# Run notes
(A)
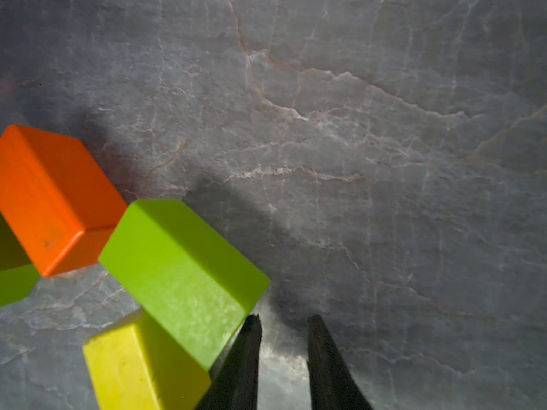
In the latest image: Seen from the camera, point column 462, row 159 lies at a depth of 3.7 inches.
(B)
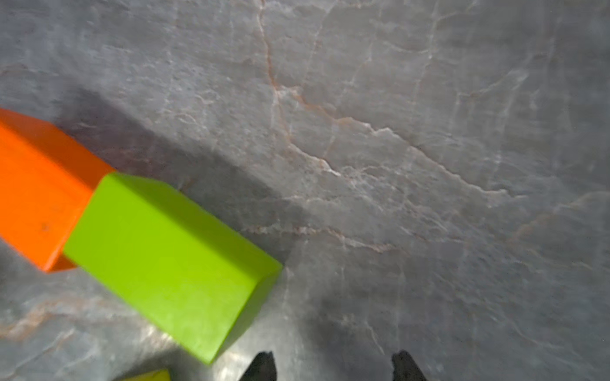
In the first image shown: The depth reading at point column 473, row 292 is 3.7 inches.
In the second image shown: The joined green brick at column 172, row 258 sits 3.5 inches from the camera.
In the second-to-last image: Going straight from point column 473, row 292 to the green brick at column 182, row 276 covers 4.5 inches.
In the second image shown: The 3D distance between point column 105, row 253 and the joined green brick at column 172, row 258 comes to 0.9 inches.
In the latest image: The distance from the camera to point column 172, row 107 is 5.3 inches.
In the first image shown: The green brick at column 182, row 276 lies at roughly 3.2 inches from the camera.
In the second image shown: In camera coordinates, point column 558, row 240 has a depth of 4.0 inches.
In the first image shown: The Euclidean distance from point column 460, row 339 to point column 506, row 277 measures 1.2 inches.
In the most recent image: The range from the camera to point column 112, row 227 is 3.7 inches.
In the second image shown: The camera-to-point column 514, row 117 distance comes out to 4.3 inches.
